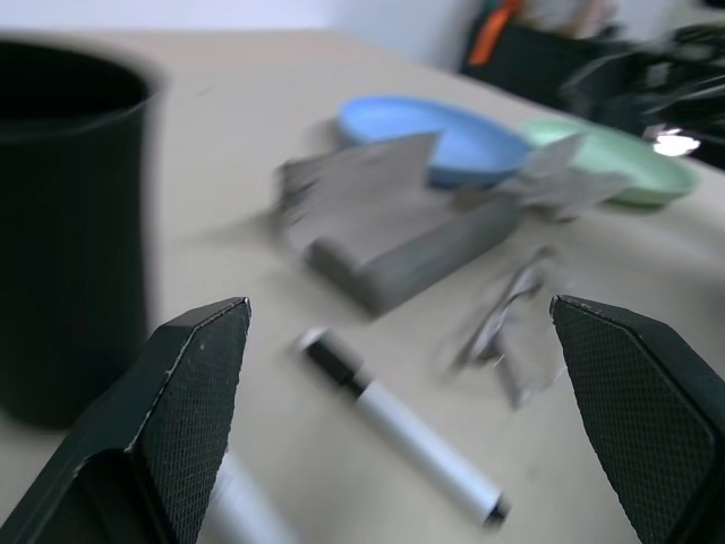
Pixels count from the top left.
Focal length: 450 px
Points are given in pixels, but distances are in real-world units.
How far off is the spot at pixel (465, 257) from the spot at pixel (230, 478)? 19 cm
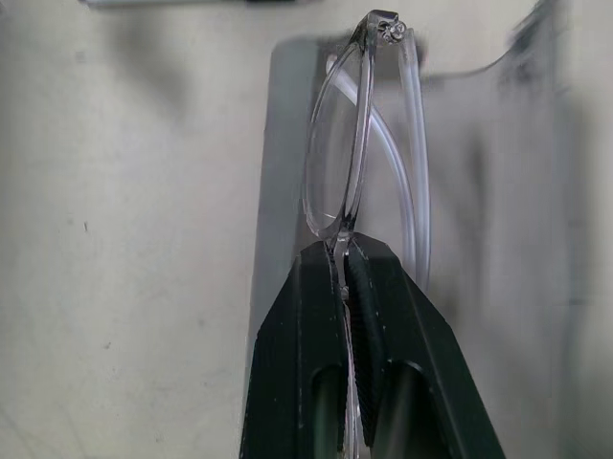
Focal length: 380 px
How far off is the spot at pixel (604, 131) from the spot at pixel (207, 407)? 18 cm
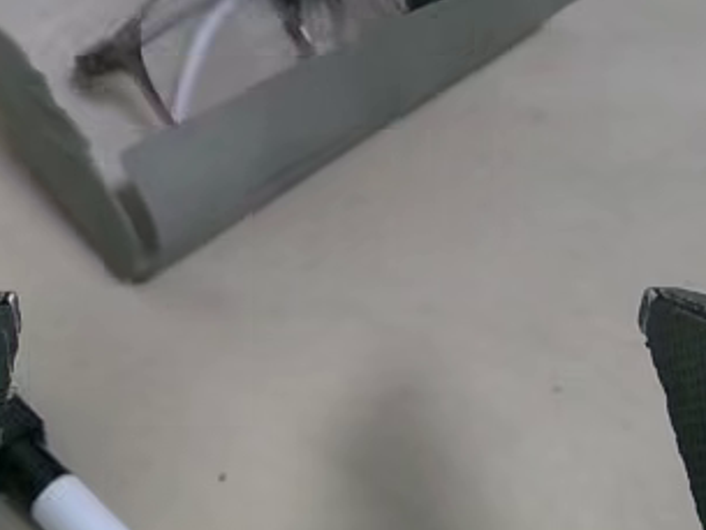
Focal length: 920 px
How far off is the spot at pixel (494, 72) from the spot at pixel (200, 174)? 9 cm
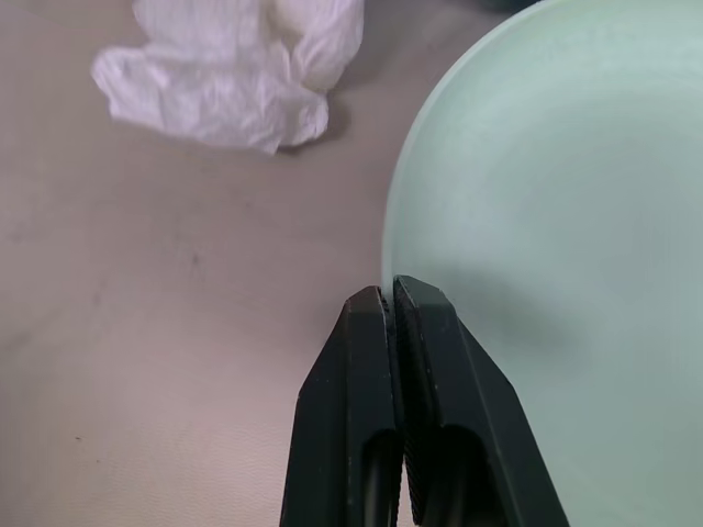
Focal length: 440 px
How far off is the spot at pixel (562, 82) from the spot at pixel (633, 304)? 7 cm
